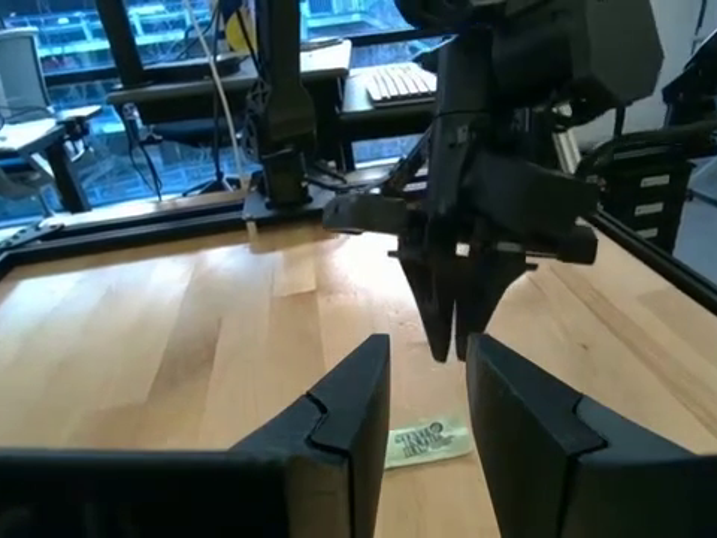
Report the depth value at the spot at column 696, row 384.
315 millimetres.

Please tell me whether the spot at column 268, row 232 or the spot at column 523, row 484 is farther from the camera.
The spot at column 268, row 232.

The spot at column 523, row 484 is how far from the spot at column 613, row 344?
333 millimetres.

